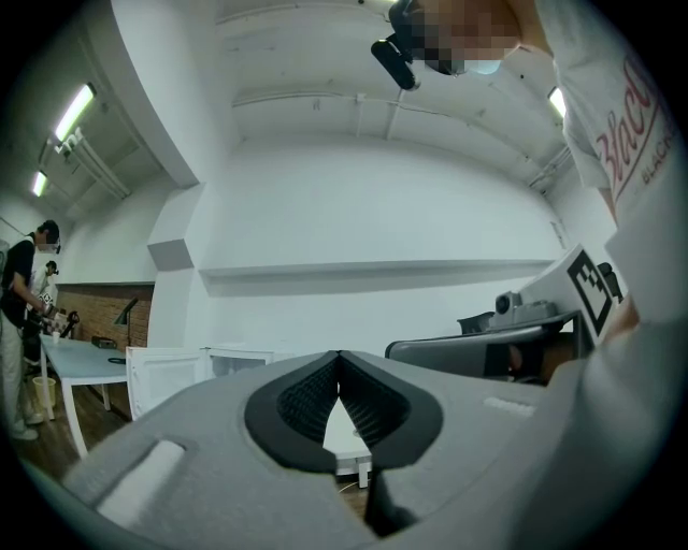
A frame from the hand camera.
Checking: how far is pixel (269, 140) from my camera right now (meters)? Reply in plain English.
The distance from the camera to pixel (269, 140) is 1.424 m.
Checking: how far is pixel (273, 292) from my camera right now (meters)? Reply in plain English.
The distance from the camera to pixel (273, 292) is 1.037 m.
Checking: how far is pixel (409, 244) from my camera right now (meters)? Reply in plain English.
The distance from the camera to pixel (409, 244) is 1.046 m.
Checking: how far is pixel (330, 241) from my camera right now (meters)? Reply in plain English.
The distance from the camera to pixel (330, 241) is 1.012 m.
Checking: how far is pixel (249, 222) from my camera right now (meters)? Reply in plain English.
The distance from the camera to pixel (249, 222) is 1.030 m.
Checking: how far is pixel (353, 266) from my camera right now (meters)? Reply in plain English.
The distance from the camera to pixel (353, 266) is 1.046 m.
